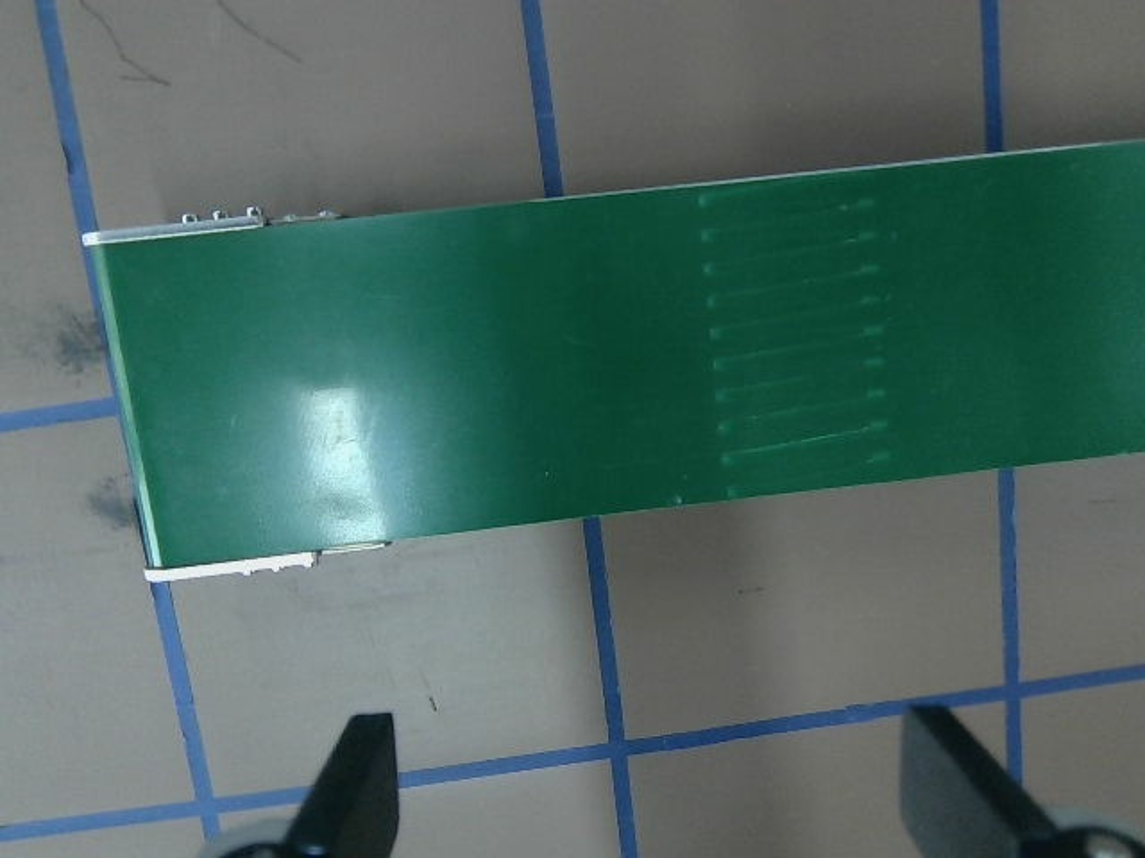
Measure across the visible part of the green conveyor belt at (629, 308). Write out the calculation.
True size ≈ 14.7 cm
Edge pixels: (618, 194), (650, 507)
Size in the image = √((650 − 618)² + (507 − 194)²) = 315 px
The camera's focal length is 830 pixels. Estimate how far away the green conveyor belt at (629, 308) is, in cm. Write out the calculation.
Depth = focal length × true size / size in the image = 830 × 14.7 / 315 = 38.7 cm
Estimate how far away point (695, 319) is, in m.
0.388
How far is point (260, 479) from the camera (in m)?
0.384
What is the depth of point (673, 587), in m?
0.477
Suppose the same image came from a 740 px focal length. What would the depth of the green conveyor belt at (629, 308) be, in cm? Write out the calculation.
Depth = focal length × true size / size in the image = 740 × 14.7 / 315 = 34.5 cm
